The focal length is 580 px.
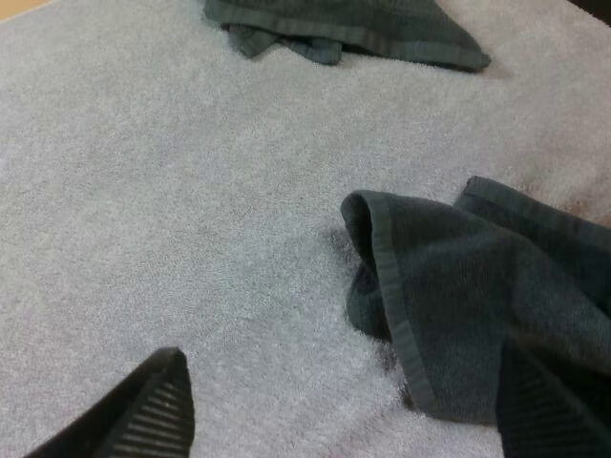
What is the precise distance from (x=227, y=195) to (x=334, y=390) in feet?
0.588

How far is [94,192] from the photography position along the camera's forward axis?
0.461 m

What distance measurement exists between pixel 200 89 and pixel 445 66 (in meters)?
0.240

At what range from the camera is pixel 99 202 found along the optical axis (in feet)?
1.497

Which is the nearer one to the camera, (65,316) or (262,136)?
(65,316)

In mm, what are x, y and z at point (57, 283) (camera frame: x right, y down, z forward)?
(-185, 32, 417)

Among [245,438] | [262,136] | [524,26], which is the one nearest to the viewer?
[245,438]

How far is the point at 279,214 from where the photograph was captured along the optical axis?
0.467 meters

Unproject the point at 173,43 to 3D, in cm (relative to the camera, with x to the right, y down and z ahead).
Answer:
(-13.6, -18.7, 55.6)

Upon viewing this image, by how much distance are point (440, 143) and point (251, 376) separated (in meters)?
0.269

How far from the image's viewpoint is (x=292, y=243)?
453 mm

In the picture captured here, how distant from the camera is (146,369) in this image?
90 millimetres

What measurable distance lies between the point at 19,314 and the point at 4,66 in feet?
0.816

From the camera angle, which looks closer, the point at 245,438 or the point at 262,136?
the point at 245,438

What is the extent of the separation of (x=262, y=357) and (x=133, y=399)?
32.7 centimetres

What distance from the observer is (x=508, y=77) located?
0.578 metres

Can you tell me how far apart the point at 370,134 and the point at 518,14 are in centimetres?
25.1

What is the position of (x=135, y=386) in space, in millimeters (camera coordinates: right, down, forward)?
(-26, 21, 85)

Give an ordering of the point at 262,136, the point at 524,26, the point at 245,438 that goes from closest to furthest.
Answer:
the point at 245,438 → the point at 262,136 → the point at 524,26

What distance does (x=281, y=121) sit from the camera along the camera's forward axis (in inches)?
20.41

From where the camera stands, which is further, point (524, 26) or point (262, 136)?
point (524, 26)

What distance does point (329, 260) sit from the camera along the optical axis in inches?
17.67

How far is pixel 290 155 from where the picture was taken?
1.640 feet
